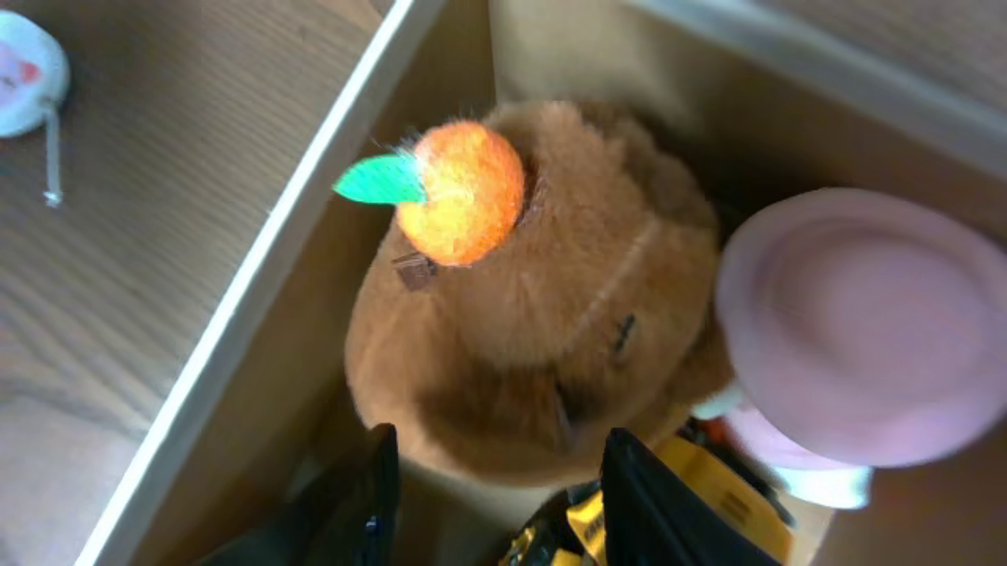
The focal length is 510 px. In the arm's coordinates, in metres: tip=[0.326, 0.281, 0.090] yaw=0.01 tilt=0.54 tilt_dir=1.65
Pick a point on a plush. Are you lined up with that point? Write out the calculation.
Plush: pixel (546, 343)
Spot straight below the gripper: (501, 446)
Error right in the picture ≈ 0.010 m
Error up in the picture ≈ 0.023 m
Picture right, in the arm's axes = (cos(yaw), sin(yaw)) = (cos(0.01), sin(0.01)) = (1.000, 0.010)
Picture up, in the arm's axes = (-sin(yaw), cos(yaw)) = (-0.010, 1.000)
Move = error right × picture right + error up × picture up = 0.010 × (1.000, 0.010) + 0.023 × (-0.010, 1.000) = (0.010, 0.023) m
Target = tip + move = (0.326, 0.281) + (0.010, 0.023) = (0.336, 0.304) m
Length of the move = √(0.010² + 0.023²) = 0.025 m
Lined up (within 0.02 m)? 0.025 ≥ 0.02, so no
